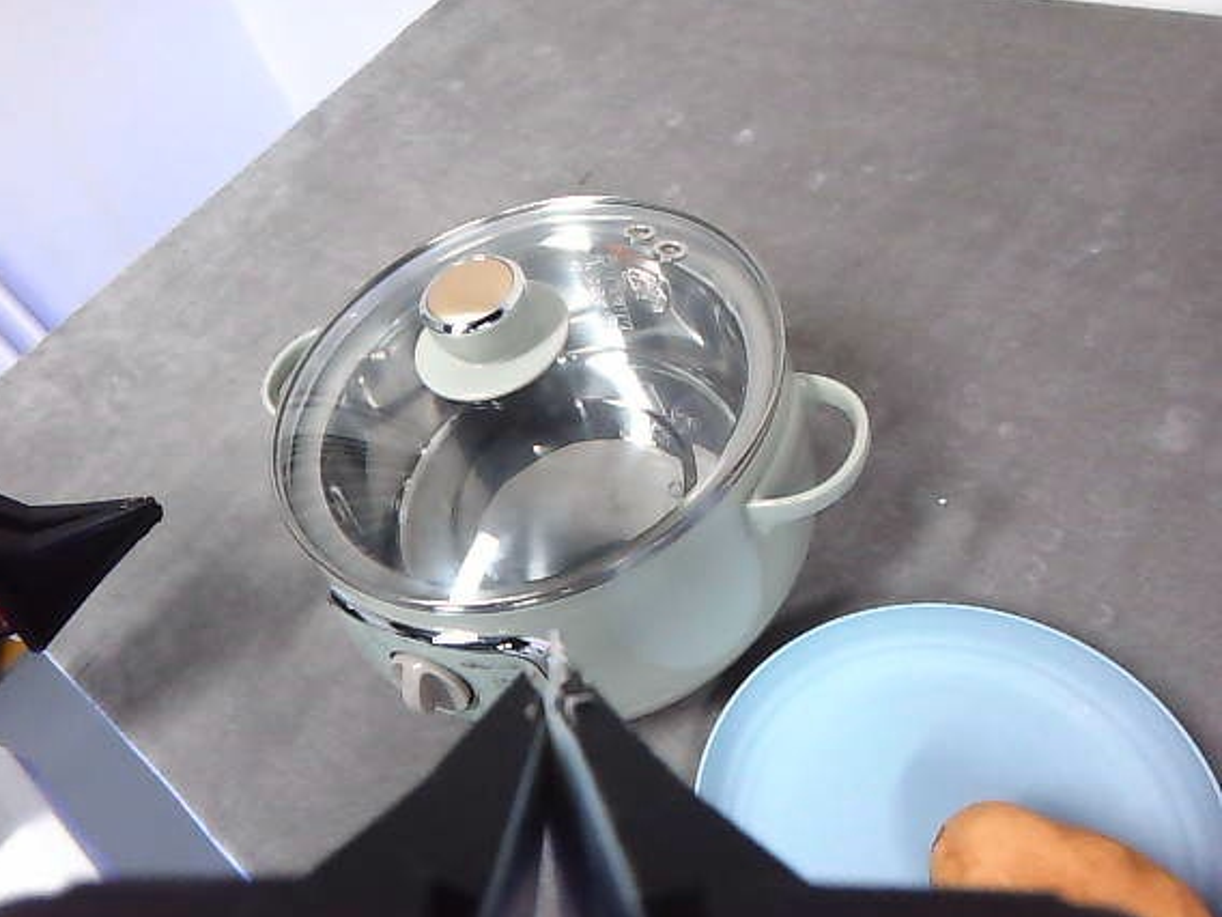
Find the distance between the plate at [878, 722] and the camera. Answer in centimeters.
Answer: 43.5 centimeters
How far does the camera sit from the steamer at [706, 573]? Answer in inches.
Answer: 15.5 inches
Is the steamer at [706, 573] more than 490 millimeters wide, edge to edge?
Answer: nope
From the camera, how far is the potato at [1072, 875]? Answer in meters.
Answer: 0.335 meters
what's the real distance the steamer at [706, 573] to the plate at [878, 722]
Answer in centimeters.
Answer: 11.5 centimeters
